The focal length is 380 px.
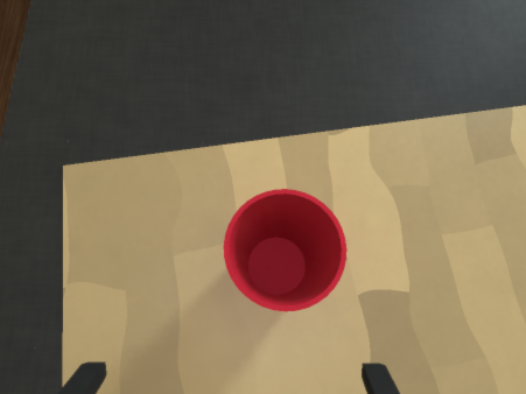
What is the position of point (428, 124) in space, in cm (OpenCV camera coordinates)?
(14.5, -6.4, 33.0)

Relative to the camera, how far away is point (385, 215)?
30.2 centimetres

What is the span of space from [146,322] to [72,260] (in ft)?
0.241

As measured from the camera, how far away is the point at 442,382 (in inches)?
10.44

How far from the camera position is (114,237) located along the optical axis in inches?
11.42

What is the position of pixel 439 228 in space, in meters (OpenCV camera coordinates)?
(0.141, 0.025, 0.300)

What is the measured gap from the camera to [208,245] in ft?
0.952

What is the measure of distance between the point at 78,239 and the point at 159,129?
0.356 ft

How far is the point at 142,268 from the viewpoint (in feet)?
0.929

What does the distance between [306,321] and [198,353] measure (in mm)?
80

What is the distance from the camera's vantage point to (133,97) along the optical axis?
33.0cm

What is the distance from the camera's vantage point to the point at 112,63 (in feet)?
1.114

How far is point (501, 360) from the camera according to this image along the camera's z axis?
271 mm

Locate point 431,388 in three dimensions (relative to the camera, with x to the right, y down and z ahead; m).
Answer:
(0.118, 0.134, 0.264)

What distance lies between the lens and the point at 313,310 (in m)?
0.278
